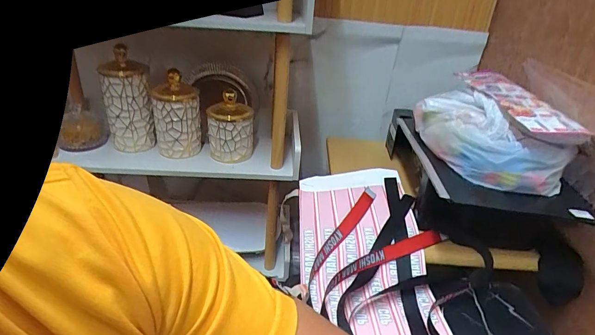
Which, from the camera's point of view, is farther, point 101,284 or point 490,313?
point 490,313

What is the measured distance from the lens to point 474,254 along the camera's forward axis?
0.627 m

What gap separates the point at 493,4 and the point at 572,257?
2.399 feet

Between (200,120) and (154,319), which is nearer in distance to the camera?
(154,319)

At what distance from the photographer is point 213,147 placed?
877 mm

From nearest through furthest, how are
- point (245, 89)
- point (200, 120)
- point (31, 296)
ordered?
1. point (31, 296)
2. point (200, 120)
3. point (245, 89)

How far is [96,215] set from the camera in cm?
20.8

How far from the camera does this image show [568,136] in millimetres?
556

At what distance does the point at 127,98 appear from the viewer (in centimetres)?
84.4

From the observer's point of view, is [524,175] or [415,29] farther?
[415,29]

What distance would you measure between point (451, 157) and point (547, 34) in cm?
47.0

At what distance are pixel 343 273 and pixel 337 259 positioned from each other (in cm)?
4.3

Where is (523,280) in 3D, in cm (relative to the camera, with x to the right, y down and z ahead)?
(38.5, 19.2, 62.1)

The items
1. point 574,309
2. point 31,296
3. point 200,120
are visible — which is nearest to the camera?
point 31,296

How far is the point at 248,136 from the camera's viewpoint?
0.883m

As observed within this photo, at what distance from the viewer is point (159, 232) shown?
0.759ft

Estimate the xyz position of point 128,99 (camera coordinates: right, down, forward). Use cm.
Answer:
(-39.1, -15.8, 84.6)

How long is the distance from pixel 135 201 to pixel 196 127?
682mm

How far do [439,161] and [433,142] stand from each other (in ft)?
0.124

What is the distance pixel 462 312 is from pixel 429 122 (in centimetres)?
34.2

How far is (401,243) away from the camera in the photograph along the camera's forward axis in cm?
61.4

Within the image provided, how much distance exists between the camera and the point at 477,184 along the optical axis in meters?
0.596

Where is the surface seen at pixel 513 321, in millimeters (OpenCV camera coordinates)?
(327, 234, 552)
